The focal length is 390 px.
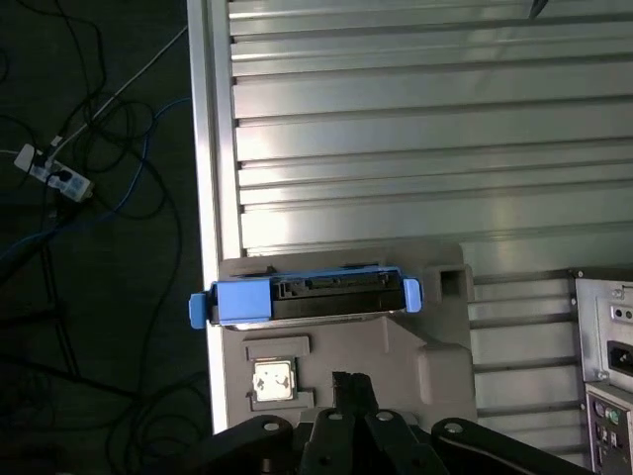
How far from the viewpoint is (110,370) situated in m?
1.126

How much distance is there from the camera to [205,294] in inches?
7.52

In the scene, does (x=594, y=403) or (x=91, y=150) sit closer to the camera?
(x=594, y=403)

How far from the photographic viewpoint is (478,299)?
0.351m

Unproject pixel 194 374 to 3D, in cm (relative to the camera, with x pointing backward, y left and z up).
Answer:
(-113.5, 35.5, -38.6)

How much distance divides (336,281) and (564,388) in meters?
0.284

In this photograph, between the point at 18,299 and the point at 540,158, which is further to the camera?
the point at 18,299

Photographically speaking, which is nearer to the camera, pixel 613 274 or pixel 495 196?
pixel 613 274

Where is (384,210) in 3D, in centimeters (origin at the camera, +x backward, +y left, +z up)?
(-35.2, -6.1, 2.8)

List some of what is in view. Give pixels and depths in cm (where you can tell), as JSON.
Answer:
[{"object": "grey moulded holder", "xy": [396, 346]}, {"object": "disk", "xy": [326, 295], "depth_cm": 19.6}]

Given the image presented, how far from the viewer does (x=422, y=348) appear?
21.1cm

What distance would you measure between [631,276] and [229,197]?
1.058 ft

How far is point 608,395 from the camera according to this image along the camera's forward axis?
312mm

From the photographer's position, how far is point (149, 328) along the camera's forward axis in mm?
1130

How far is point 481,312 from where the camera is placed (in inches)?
13.82

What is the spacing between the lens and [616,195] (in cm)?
35.7

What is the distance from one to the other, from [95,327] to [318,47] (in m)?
1.087

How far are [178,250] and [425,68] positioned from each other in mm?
945
